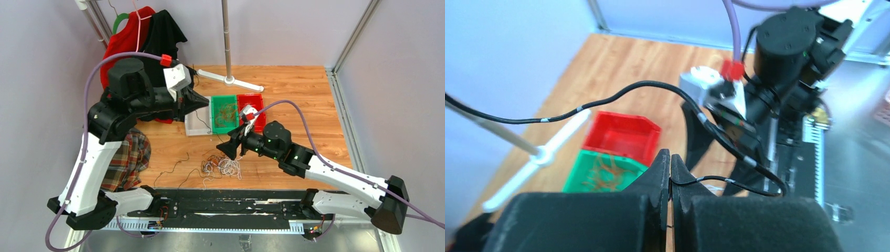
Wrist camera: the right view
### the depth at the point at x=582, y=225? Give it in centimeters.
3.2cm.

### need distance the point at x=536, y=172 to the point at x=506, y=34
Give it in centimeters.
39.3cm.

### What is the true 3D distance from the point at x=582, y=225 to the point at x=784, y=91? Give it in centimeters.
30.8cm.

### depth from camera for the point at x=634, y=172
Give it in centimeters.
60.9cm.

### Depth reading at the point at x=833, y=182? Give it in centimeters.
54.8cm.

